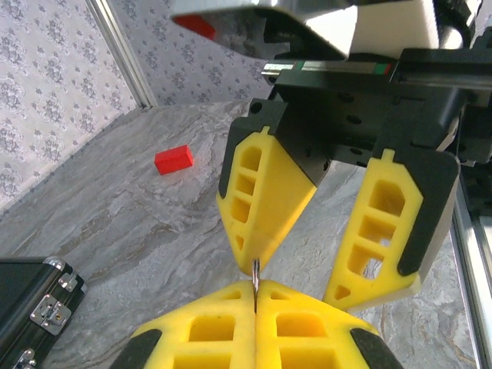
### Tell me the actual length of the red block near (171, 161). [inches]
Approx. 2.5 inches.

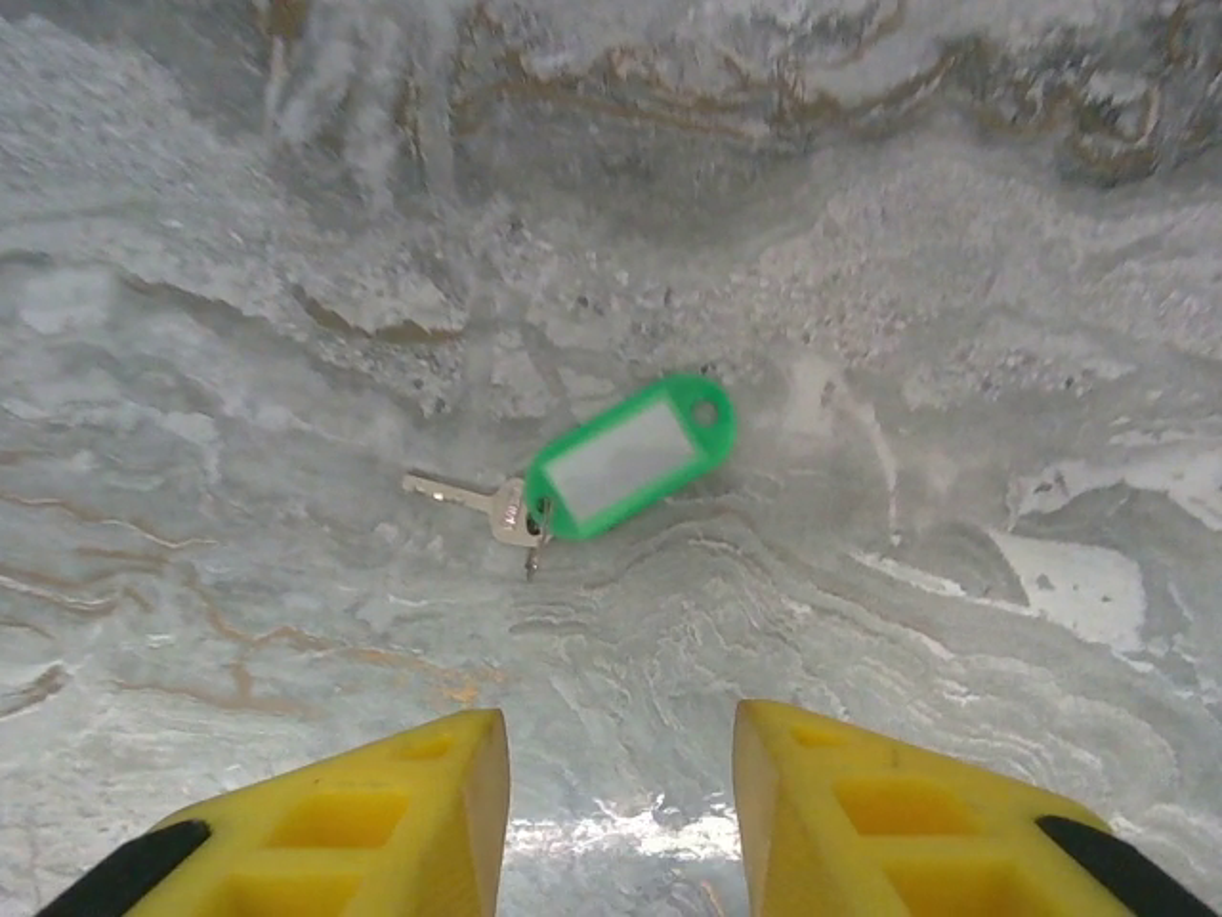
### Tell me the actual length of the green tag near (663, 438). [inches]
Approx. 2.0 inches.

